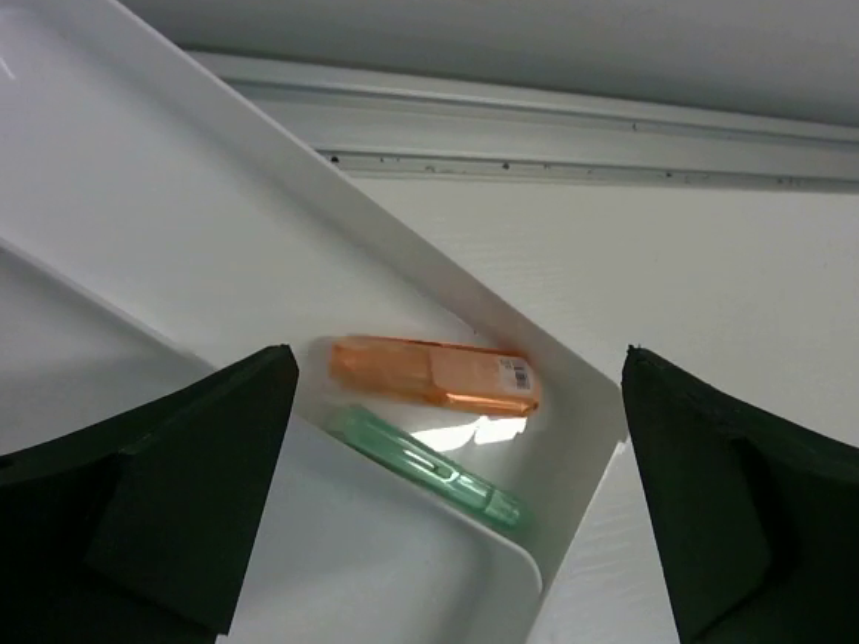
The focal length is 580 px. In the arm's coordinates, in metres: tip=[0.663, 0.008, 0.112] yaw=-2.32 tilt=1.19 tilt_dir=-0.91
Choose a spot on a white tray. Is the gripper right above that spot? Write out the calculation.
White tray: at (156, 196)
Where the gripper would land: (386, 392)
Offset right in the image ≈ -0.085 m
Offset up in the image ≈ 0.066 m
Image right, in the arm's axes = (cos(yaw), sin(yaw)) = (cos(-2.32), sin(-2.32)) = (-0.681, -0.732)
Image up, in the arm's axes = (-sin(yaw), cos(yaw)) = (0.732, -0.681)
Move = offset right * image right + offset up * image up = -0.085 * (-0.681, -0.732) + 0.066 * (0.732, -0.681) = (0.106, 0.017) m
New position = tip + move = (0.663, 0.008) + (0.106, 0.017) = (0.769, 0.025) m
Distance to move = sqrt(0.106^2 + 0.017^2) = 0.107 m
Lined up (within 0.02 m)? 0.107 >= 0.02, so no
